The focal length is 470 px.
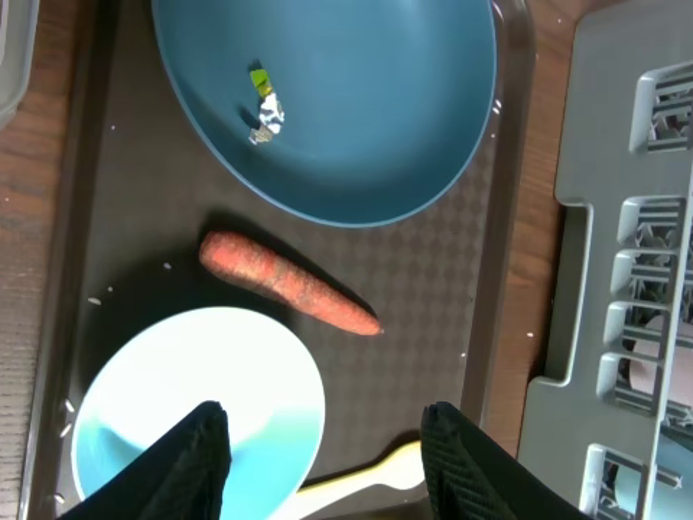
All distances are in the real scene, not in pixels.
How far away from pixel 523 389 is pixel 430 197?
0.740ft

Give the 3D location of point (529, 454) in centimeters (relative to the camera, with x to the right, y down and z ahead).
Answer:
(15.5, 16.6, 40.6)

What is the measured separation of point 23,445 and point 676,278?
410mm

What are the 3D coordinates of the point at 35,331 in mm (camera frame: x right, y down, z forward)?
(-152, 35, 219)

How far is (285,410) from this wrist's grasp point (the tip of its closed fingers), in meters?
0.178

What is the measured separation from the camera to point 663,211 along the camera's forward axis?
348 millimetres

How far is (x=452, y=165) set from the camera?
0.941 feet

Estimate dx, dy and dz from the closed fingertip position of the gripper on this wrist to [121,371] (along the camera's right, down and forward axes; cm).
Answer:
(-10.6, 2.2, 13.1)

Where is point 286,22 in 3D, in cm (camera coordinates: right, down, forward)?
(-3.5, -13.8, 27.0)

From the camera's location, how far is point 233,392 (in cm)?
26.7

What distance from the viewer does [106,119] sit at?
8.91 inches

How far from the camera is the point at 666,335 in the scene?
13.23 inches

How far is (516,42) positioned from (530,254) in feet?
0.555

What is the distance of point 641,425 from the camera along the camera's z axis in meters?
0.339

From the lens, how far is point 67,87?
217mm

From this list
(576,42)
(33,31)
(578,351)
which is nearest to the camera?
(33,31)

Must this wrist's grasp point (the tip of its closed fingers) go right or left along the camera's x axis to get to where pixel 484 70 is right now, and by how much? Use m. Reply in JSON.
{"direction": "right", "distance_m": 0.090}

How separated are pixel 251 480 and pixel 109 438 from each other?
7.8 centimetres

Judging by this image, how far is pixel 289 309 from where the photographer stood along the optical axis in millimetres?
286

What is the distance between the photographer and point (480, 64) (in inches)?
11.49

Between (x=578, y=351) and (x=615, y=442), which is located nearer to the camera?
(x=615, y=442)

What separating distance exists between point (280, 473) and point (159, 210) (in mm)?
154

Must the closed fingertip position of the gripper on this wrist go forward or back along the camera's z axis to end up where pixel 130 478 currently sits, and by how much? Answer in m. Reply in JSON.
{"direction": "back", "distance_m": 0.031}

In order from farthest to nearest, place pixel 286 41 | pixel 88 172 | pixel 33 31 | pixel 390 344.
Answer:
pixel 390 344, pixel 286 41, pixel 88 172, pixel 33 31

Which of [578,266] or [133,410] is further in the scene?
[578,266]

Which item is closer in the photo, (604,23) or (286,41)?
(286,41)

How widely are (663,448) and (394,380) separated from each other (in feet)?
0.850
